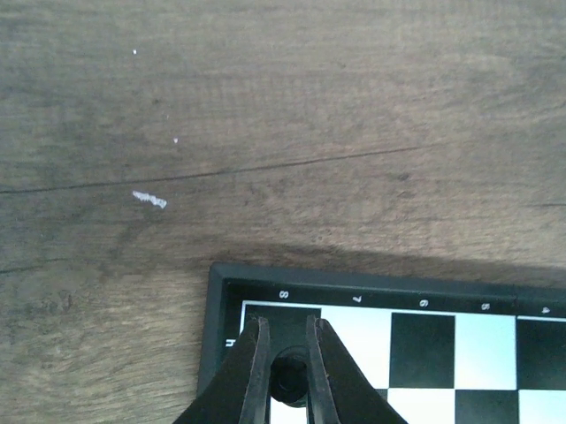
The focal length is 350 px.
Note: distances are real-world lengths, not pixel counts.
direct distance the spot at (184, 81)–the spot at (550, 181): 8 in
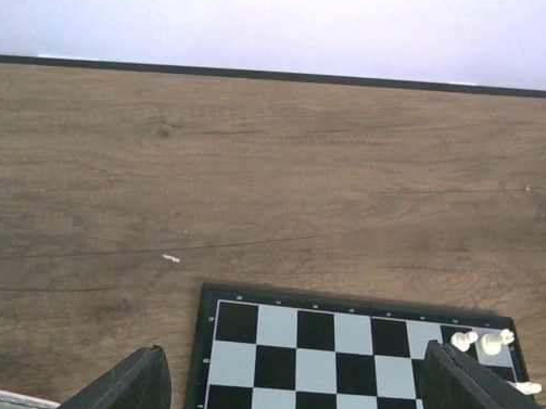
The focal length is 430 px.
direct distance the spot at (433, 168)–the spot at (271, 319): 11 in
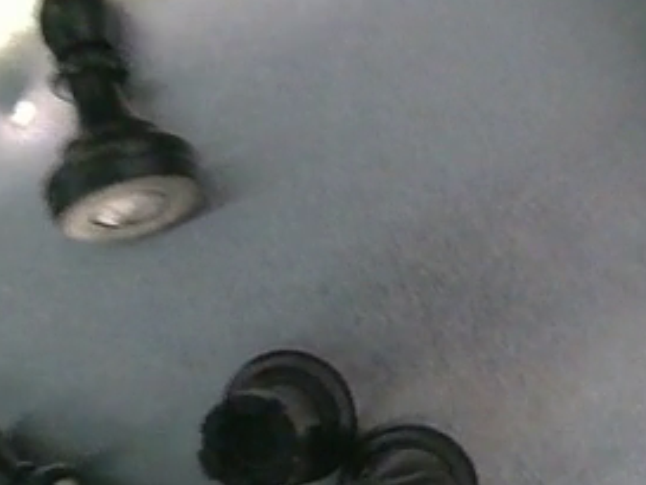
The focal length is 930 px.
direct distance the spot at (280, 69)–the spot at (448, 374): 2 in
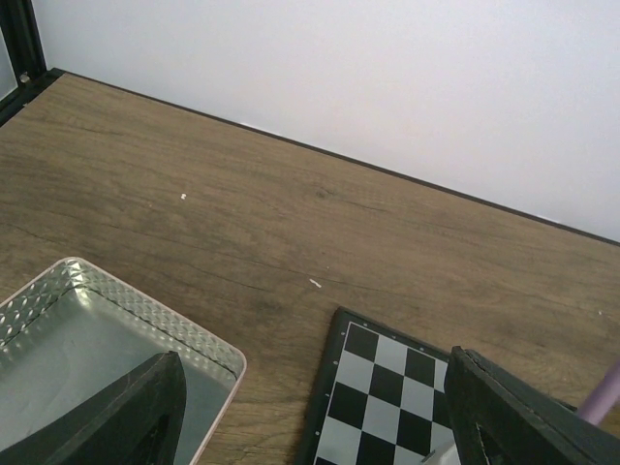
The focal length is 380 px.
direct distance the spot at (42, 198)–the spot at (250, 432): 12 in
